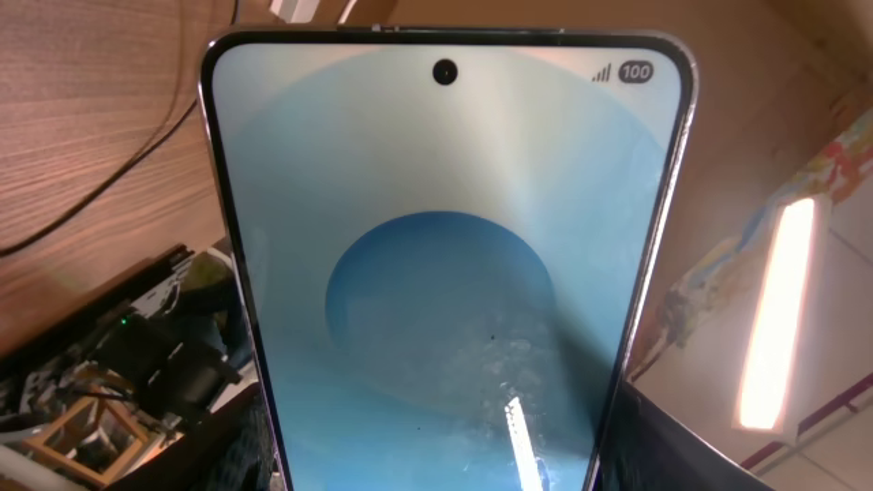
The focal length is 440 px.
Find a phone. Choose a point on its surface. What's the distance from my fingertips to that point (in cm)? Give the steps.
Where the fingertips would meet: at (432, 403), depth ≈ 9.5 cm
Phone: at (446, 161), depth ≈ 7.1 cm
Ahead = object depth − fingertip depth = 7.1 − 9.5 = -2.4 cm
Right of the fingertips ≈ 0.2 cm
Down from the fingertips ≈ -4.7 cm
Total distance = √(ahead² + right² + down²) = √((-2.4)² + 0.2² + (-4.7)²) = 5.3 cm
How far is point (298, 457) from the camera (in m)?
0.098
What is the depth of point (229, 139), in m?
0.069
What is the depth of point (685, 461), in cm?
6.4
